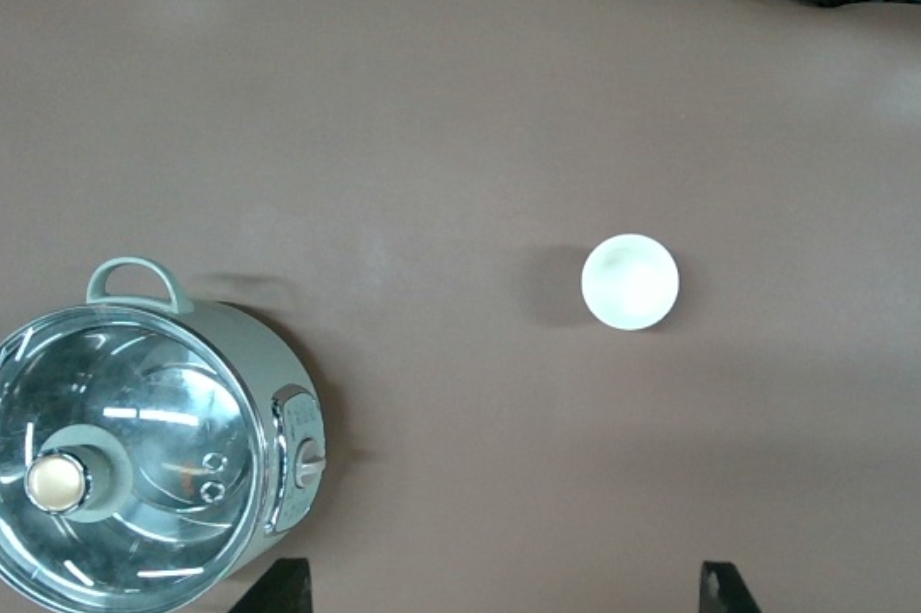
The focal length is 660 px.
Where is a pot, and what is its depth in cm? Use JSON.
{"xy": [160, 433], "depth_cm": 55.6}
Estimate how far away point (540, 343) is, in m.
0.617
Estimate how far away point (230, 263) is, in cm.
61.7
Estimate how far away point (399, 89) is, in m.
0.607
